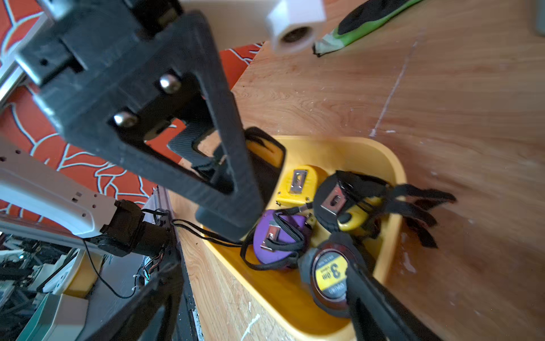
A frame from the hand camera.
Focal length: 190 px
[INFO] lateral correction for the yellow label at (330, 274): Right 0.051 m
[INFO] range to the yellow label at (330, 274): 0.157 m
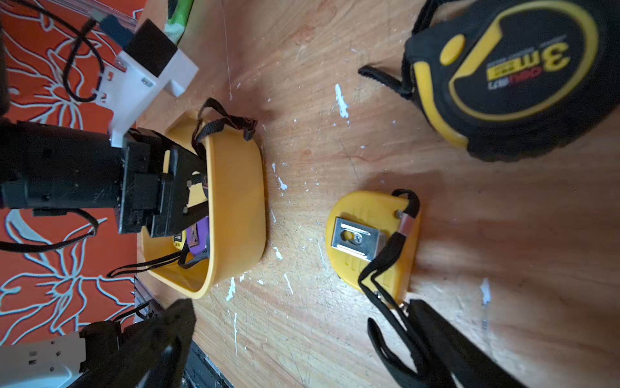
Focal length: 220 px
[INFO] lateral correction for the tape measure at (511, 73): Right 0.076 m
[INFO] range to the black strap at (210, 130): 0.179 m
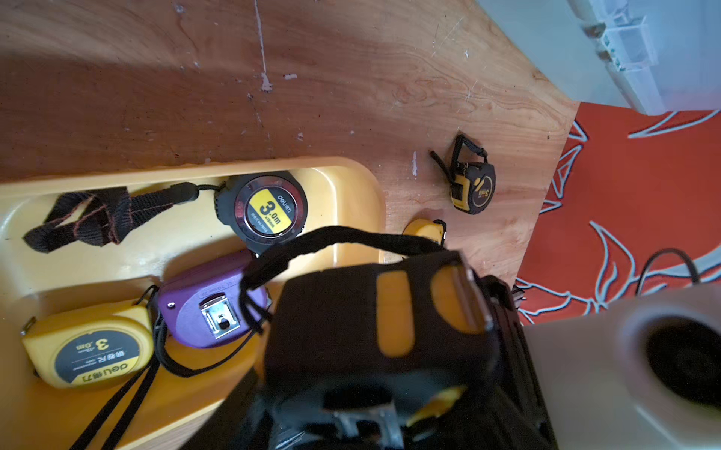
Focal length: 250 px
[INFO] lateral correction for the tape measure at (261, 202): Left 0.073 m
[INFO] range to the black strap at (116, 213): 0.146 m
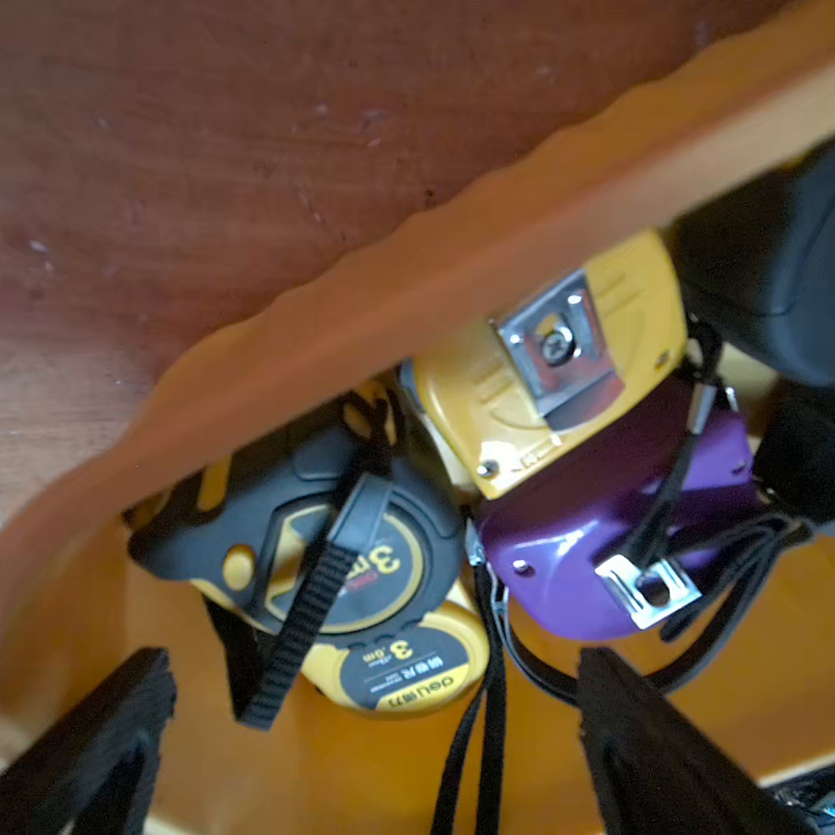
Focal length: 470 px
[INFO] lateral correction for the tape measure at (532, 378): Right 0.038 m
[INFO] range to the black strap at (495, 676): 0.140 m
